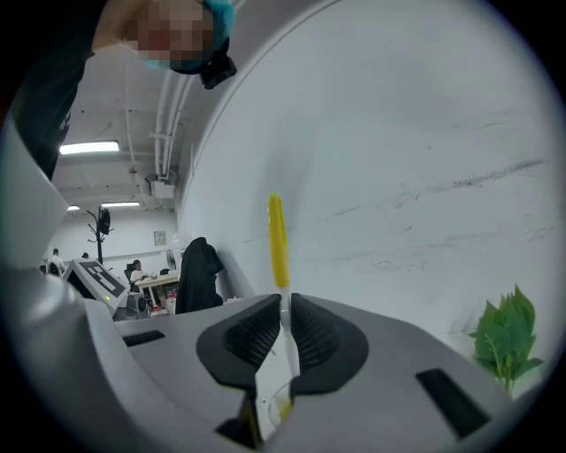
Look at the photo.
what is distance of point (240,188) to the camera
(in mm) 649 mm
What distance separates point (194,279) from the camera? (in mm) 571 mm
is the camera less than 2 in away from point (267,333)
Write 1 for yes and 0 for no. 0
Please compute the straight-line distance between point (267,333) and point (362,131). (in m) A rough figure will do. 0.41 m
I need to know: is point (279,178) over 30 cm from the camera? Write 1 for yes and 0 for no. 1
